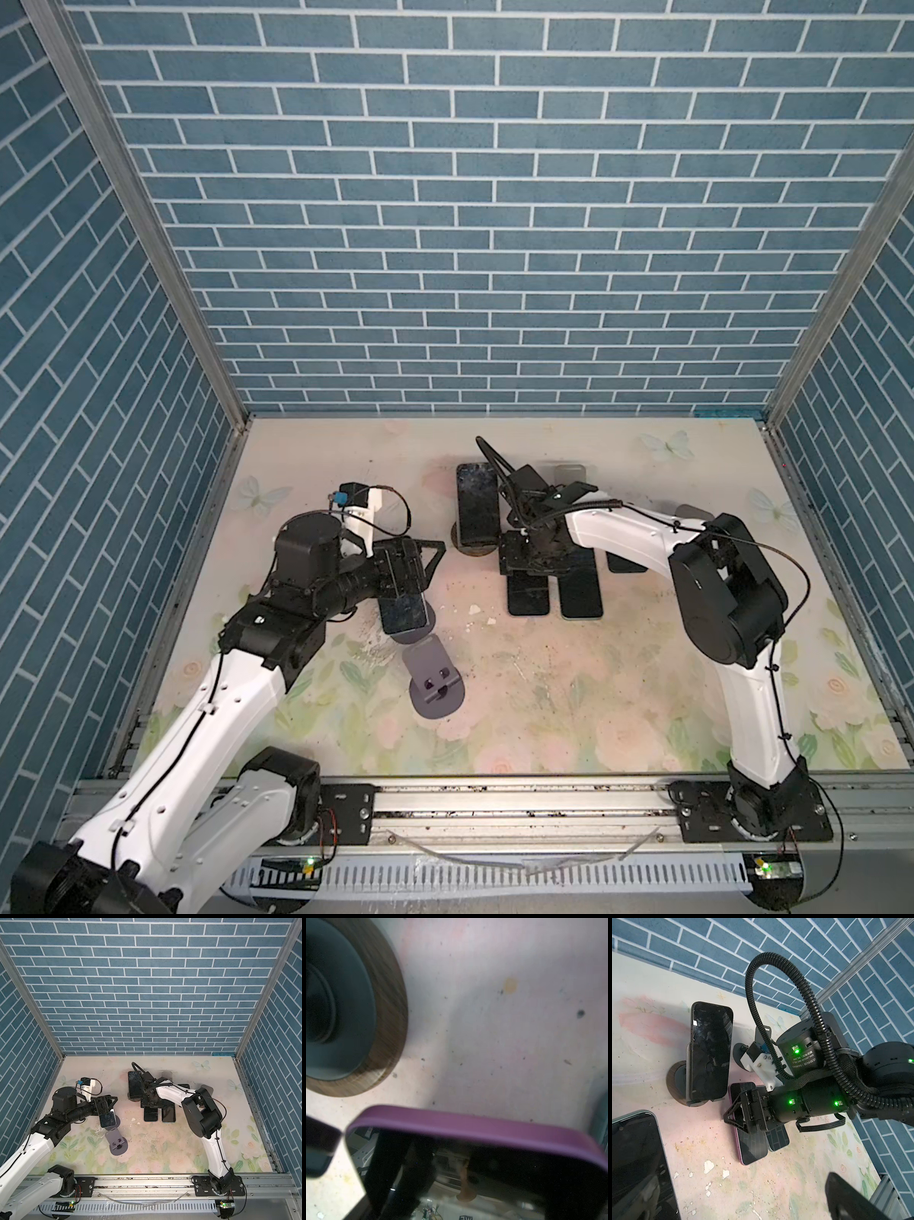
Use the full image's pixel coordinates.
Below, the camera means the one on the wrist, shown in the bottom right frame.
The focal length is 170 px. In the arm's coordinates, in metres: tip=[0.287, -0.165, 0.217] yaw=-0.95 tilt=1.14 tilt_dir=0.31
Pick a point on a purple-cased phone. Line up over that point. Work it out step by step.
Purple-cased phone: pixel (750, 1147)
Going straight down, the gripper lands at: (674, 1192)
Offset right in the picture ≈ 0.155 m
Offset up in the picture ≈ 0.076 m
Picture right, in the arm's axes = (cos(yaw), sin(yaw)) = (cos(-0.95), sin(-0.95)) = (0.582, -0.813)
Picture up, in the arm's axes = (-sin(yaw), cos(yaw)) = (0.813, 0.582)
Move = offset right × picture right + offset up × picture up = 0.155 × (0.582, -0.813) + 0.076 × (0.813, 0.582) = (0.152, -0.082) m
Target = tip + move = (0.287, -0.165) + (0.152, -0.082) = (0.439, -0.247) m
Distance to move = √(0.152² + (-0.082)²) = 0.173 m
Already lined up (within 0.02 m)? 0.173 ≥ 0.02, so no
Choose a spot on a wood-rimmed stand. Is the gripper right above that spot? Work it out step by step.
Wood-rimmed stand: pixel (672, 1088)
Going straight down, the gripper lands at: (674, 1192)
Offset right in the picture ≈ -0.013 m
Offset up in the picture ≈ 0.156 m
Picture right, in the arm's axes = (cos(yaw), sin(yaw)) = (cos(-0.95), sin(-0.95)) = (0.582, -0.813)
Picture up, in the arm's axes = (-sin(yaw), cos(yaw)) = (0.813, 0.582)
Move = offset right × picture right + offset up × picture up = -0.013 × (0.582, -0.813) + 0.156 × (0.813, 0.582) = (0.119, 0.101) m
Target = tip + move = (0.287, -0.165) + (0.119, 0.101) = (0.406, -0.064) m
Distance to move = √(0.119² + 0.101²) = 0.156 m
Lined up (within 0.02 m)? 0.156 ≥ 0.02, so no
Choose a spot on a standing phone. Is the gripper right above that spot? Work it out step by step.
Standing phone: pixel (710, 1054)
Going straight down, the gripper lands at: (674, 1192)
Offset right in the picture ≈ 0.018 m
Offset up in the picture ≈ 0.180 m
Picture right, in the arm's axes = (cos(yaw), sin(yaw)) = (cos(-0.95), sin(-0.95)) = (0.582, -0.813)
Picture up, in the arm's axes = (-sin(yaw), cos(yaw)) = (0.813, 0.582)
Move = offset right × picture right + offset up × picture up = 0.018 × (0.582, -0.813) + 0.180 × (0.813, 0.582) = (0.157, 0.090) m
Target = tip + move = (0.287, -0.165) + (0.157, 0.090) = (0.444, -0.075) m
Distance to move = √(0.157² + 0.090²) = 0.181 m
Lined up (within 0.02 m)? 0.181 ≥ 0.02, so no
